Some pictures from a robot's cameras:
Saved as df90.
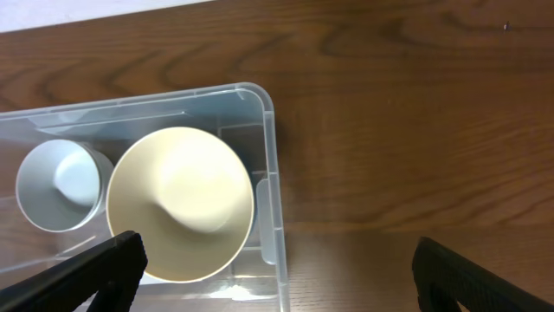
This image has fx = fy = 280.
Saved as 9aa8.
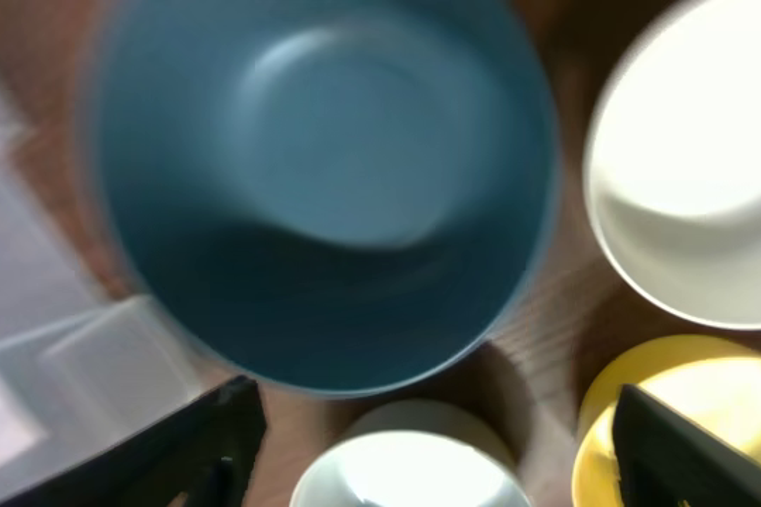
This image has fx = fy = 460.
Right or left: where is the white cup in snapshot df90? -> Left.
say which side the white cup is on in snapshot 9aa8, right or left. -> Right.
